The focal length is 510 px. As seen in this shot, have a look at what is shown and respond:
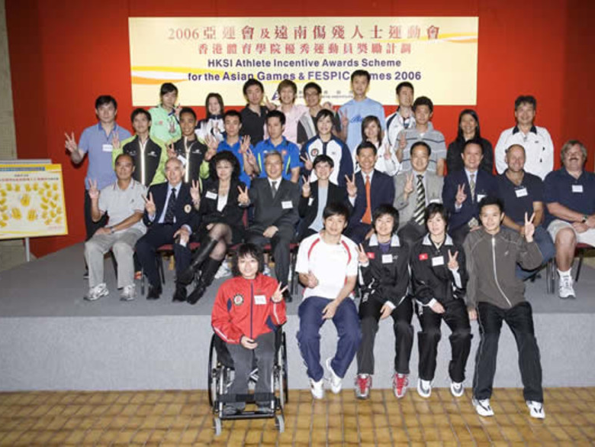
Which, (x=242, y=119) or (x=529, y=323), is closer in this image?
(x=529, y=323)

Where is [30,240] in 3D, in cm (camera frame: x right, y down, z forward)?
(-356, 22, 683)

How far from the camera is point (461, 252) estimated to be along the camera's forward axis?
3.56m

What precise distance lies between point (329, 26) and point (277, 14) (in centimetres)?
68

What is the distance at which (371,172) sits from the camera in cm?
449

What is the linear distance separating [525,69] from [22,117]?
652cm

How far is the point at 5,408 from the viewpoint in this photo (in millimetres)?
3434

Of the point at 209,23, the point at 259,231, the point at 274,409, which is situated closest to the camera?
the point at 274,409

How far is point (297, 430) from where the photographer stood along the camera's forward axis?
3.08 meters

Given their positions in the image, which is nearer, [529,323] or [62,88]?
[529,323]

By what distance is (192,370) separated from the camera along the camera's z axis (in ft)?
12.1

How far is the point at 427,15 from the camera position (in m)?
6.44

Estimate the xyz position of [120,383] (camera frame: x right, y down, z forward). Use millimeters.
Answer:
(-1273, 1155, 3693)

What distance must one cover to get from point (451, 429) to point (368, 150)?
2.33 metres

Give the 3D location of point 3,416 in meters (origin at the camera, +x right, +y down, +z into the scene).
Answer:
(-1.91, 1.25, 3.33)

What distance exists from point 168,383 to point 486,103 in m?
5.25

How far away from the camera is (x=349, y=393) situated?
11.7ft

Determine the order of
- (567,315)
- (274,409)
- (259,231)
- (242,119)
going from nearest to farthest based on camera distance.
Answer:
(274,409)
(567,315)
(259,231)
(242,119)

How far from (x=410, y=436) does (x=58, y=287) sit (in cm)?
320

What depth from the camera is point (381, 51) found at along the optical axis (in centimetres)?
648

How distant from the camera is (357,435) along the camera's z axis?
300 cm

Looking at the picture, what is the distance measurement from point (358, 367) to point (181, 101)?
450cm
